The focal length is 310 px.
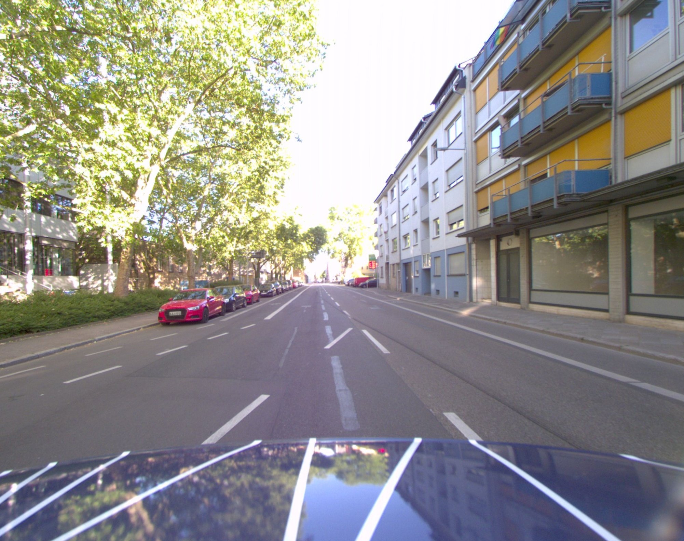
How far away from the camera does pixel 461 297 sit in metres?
19.5

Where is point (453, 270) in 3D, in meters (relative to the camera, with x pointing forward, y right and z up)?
(20.98, 7.05, -0.06)

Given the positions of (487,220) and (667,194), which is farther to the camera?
(487,220)

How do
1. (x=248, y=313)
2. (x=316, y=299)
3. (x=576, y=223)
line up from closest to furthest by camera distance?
(x=576, y=223) → (x=248, y=313) → (x=316, y=299)

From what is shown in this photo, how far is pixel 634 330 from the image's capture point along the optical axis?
9185 millimetres

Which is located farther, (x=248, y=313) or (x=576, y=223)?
(x=248, y=313)

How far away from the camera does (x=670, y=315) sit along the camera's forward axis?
8557 mm

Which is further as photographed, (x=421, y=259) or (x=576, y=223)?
(x=421, y=259)

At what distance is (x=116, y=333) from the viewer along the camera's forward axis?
10.0 metres

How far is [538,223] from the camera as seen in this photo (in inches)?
514

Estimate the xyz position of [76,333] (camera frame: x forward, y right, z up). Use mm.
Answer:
(9821, -9184, -2183)

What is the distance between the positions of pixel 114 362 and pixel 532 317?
1358 cm

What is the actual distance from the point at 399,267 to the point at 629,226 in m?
25.5

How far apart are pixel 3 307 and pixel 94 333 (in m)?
2.63

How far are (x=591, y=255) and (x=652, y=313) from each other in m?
5.53

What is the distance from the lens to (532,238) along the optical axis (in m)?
13.6

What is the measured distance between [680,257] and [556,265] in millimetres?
5053

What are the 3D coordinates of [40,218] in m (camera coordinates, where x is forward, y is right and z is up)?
(22.22, -23.52, 4.02)

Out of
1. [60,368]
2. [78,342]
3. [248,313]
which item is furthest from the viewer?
[248,313]

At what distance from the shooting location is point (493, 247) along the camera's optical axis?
16119 millimetres

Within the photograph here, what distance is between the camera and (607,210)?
10.1m

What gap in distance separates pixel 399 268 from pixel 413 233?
6.75 metres

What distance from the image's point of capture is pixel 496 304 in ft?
51.9
